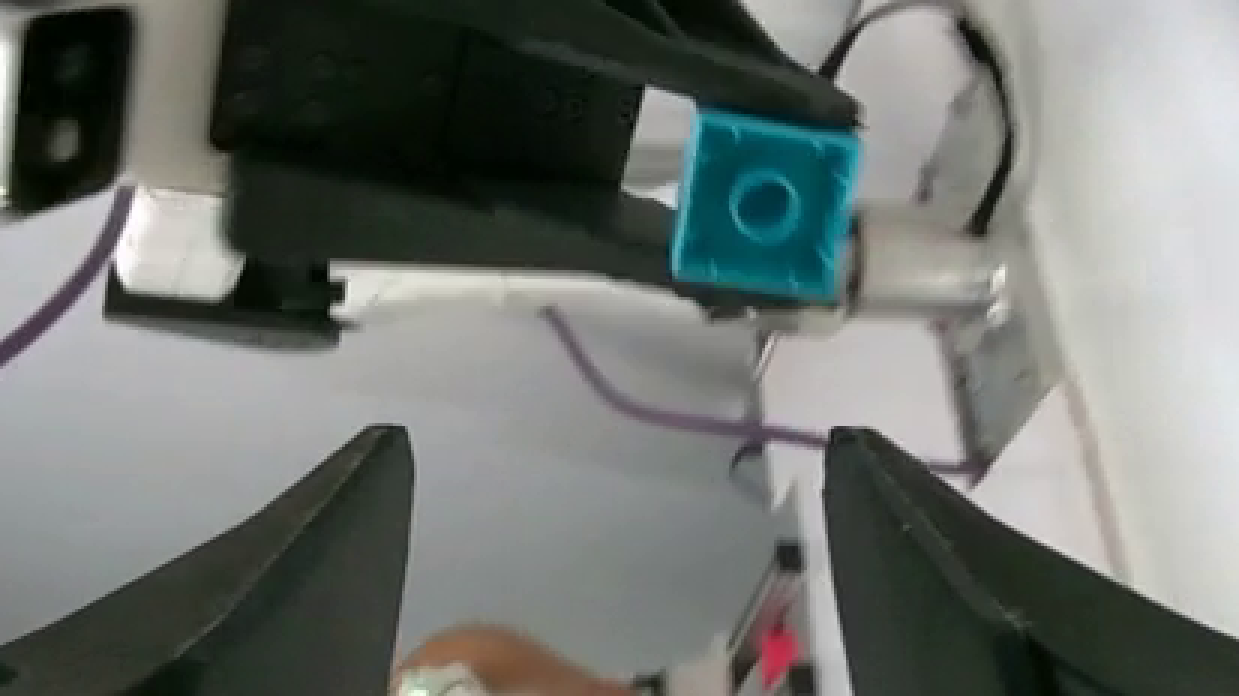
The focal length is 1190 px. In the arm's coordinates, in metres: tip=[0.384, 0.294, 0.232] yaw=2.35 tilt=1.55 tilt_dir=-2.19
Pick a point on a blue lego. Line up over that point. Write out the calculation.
Blue lego: at (769, 184)
Spot straight below the gripper: right of the image
Gap right in the image ≈ -0.044 m
Gap up in the image ≈ 0.073 m
Image right, in the arm's axes = (cos(yaw), sin(yaw)) = (cos(2.35), sin(2.35)) = (-0.703, 0.711)
Image up, in the arm's axes = (-sin(yaw), cos(yaw)) = (-0.711, -0.703)
Move = gap right * image right + gap up * image up = -0.044 * (-0.703, 0.711) + 0.073 * (-0.711, -0.703) = (-0.021, -0.083) m
Goal = tip + move = (0.384, 0.294) + (-0.021, -0.083) = (0.363, 0.211) m
Distance to move = sqrt((-0.021)^2 + (-0.083)^2) = 0.086 m
Already lined up (within 0.02 m)? 0.086 >= 0.02, so no
